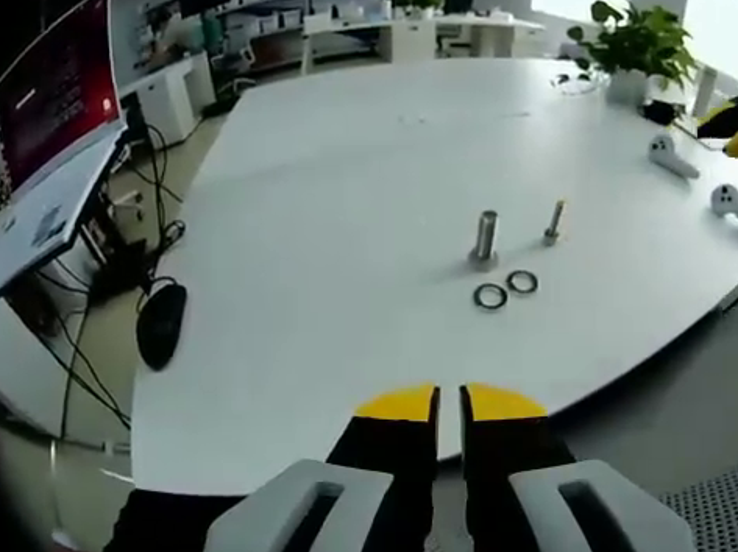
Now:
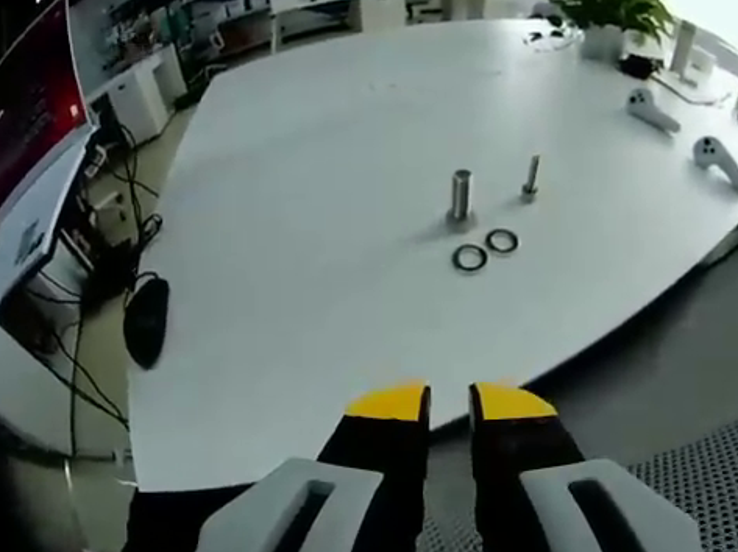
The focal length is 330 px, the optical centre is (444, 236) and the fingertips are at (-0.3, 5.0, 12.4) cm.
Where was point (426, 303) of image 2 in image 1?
[445, 337]
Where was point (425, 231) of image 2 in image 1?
[447, 267]
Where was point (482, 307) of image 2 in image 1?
[500, 344]
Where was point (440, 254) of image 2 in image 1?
[461, 291]
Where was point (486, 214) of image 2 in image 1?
[508, 255]
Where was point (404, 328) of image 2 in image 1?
[421, 359]
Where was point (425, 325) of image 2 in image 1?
[442, 357]
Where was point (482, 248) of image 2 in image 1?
[502, 287]
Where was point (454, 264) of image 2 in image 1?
[475, 301]
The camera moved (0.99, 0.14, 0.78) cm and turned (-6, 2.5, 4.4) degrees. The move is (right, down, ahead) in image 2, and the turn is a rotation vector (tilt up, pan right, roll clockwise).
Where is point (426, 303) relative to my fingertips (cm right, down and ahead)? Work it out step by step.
Match in image 1: (445, 337)
Lens distortion: small
Without the rotation = (445, 337) rotated by (6, -2.5, -4.4) degrees = (437, 300)
Disparity in x = 437 - 426 = 11 px
Pixels from centre = 437 - 444 = -7 px
Depth = (focal length · move right - pixels from centre · move ahead) / disparity = (330 · 0.99 - (-7) · 0.78) / 11 = (326.7 - (-5.46)) / 11 = 332.16 / 11 = 30.2 cm
Right of the camera = (x - centre x) · depth / focal length = (426 - 444) · 30.2 / 330 = -1.6 cm
Down from the camera = (y - centre y) · depth / focal length = (303 - 236) · 30.2 / 330 = 6.1 cm
From the fingertips = (right, down, depth) - fingertips = (-1.6, 6.1, 30.2) - (-0.3, 5.0, 12.4) = (-1.3, 1.1, 17.8) cm
Between the fingers? no
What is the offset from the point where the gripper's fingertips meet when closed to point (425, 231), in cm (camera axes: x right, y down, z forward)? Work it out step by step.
Match in image 1: (447, 267)
Lens distortion: small
Without the rotation = (447, 267) rotated by (6, -2.5, -4.4) degrees = (434, 233)
Disparity in x = 434 - 425 = 9 px, too small to triangulate
Depth ≈ 35.5 cm
Right of the camera = (x - centre x) · depth / focal length = (425 - 444) · 35.5 / 330 = -2.0 cm
Down from the camera = (y - centre y) · depth / focal length = (231 - 236) · 35.5 / 330 = -0.5 cm
From the fingertips = (right, down, depth) - fingertips = (-2.0, -0.5, 35.5) - (-0.3, 5.0, 12.4) = (-1.7, -5.5, 23.1) cm
Between the fingers? no
